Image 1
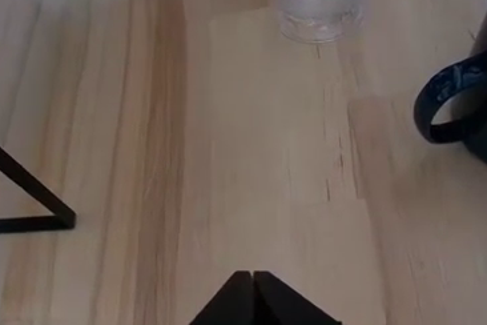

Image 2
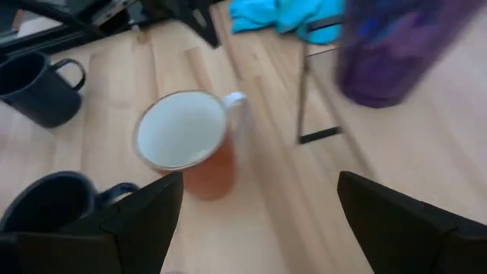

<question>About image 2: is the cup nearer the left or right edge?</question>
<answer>left</answer>
